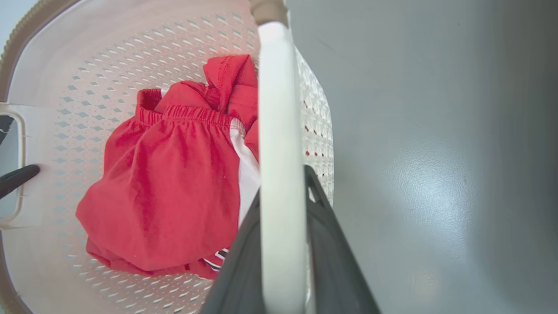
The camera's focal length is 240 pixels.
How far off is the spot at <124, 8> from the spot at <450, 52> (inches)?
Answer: 9.0 inches
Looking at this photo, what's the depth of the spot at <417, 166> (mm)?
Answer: Depth: 179 millimeters.
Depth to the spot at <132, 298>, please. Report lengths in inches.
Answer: 7.5 inches.
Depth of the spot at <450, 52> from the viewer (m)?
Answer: 0.171 meters, roughly.
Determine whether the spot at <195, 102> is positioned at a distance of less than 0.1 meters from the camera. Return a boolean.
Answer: False
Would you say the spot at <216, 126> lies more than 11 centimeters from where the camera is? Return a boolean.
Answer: True
